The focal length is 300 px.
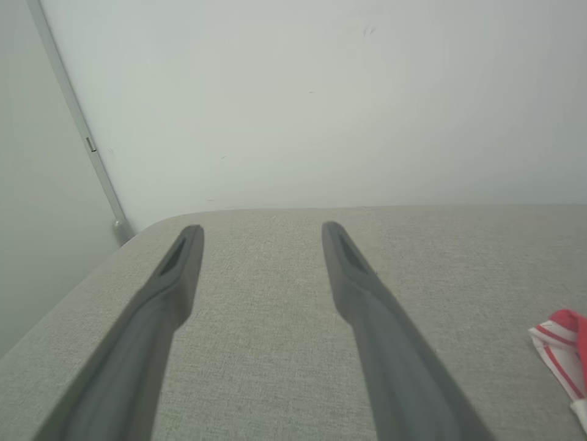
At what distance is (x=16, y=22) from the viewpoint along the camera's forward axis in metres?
0.541

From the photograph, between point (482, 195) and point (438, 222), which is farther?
point (482, 195)

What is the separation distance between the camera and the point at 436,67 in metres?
0.526

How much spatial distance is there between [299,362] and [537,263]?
0.261 metres

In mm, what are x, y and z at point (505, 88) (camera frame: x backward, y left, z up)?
(-523, -373, 232)

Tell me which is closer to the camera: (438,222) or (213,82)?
(438,222)

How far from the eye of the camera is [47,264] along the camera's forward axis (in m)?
0.641

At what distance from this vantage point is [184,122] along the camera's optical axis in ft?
2.195

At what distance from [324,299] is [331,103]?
16.81 inches

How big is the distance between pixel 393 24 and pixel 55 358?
664 mm

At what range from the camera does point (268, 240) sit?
411mm

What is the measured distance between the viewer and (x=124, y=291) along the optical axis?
35.5cm

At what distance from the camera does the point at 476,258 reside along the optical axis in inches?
12.84

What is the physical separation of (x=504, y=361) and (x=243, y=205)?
61.4cm

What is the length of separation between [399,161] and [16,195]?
79.4 centimetres

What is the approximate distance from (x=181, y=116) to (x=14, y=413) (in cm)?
59.1

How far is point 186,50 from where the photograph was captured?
58.8cm

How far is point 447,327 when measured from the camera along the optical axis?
25.4 centimetres

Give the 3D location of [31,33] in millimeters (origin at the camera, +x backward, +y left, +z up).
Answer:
(-572, 560, 399)

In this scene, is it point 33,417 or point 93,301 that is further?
point 93,301

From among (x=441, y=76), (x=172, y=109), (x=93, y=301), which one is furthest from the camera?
(x=172, y=109)

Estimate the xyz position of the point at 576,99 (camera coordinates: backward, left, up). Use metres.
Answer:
(-0.510, -0.490, 0.209)

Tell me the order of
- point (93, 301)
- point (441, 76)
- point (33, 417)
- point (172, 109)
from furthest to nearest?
1. point (172, 109)
2. point (441, 76)
3. point (93, 301)
4. point (33, 417)
